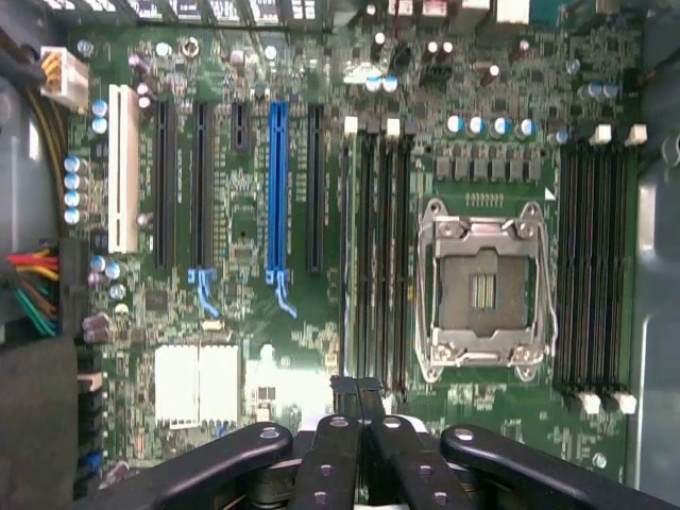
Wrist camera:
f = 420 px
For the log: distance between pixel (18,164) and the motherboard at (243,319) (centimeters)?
13.5 cm

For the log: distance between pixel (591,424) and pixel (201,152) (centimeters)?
27.5 cm

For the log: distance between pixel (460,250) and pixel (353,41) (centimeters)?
13.1 cm

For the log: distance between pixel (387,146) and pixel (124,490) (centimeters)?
19.5 cm

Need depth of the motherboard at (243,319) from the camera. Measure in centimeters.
23.5 cm

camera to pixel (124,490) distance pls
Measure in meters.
0.077 m

